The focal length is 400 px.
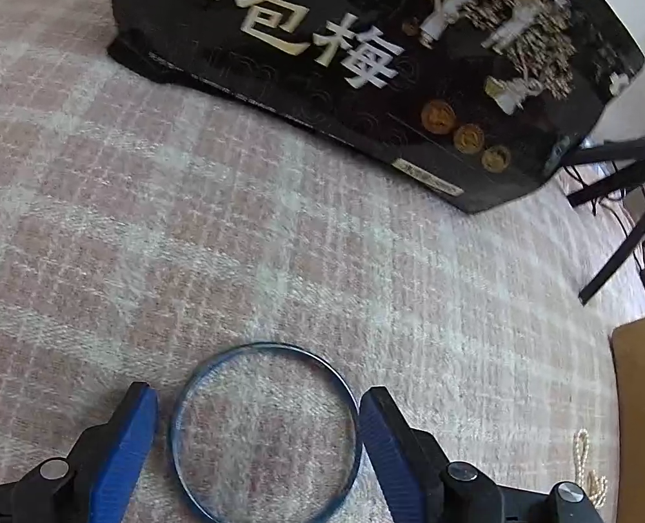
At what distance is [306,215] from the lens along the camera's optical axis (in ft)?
0.543

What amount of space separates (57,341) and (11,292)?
0.073 feet

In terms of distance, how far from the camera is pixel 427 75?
16.3cm

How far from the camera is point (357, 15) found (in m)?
0.143

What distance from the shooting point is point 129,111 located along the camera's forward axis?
14.3 cm

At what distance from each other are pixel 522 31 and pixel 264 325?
0.168 metres

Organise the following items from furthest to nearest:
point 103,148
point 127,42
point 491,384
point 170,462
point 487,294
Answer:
1. point 487,294
2. point 491,384
3. point 127,42
4. point 103,148
5. point 170,462

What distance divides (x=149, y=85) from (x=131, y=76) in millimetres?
10

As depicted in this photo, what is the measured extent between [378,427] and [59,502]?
0.081 meters

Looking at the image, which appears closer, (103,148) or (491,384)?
(103,148)

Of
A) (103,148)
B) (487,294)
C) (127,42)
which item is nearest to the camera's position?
(103,148)

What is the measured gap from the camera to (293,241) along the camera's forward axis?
0.513 ft

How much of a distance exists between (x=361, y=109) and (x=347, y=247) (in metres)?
0.066

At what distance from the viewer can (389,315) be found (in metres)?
0.167

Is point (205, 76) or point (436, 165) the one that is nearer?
point (205, 76)

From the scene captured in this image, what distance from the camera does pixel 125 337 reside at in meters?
0.110

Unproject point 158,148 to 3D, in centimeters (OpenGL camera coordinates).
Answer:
(-6.3, 4.6, -14.3)

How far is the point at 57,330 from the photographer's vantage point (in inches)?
3.88

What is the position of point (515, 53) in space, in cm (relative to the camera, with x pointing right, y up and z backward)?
(9.2, 9.5, -15.0)

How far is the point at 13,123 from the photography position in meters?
0.114

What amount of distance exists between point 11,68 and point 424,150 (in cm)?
20.1

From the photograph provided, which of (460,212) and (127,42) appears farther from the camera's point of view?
(460,212)

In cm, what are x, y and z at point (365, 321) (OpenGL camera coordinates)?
(1.8, -2.4, -15.9)
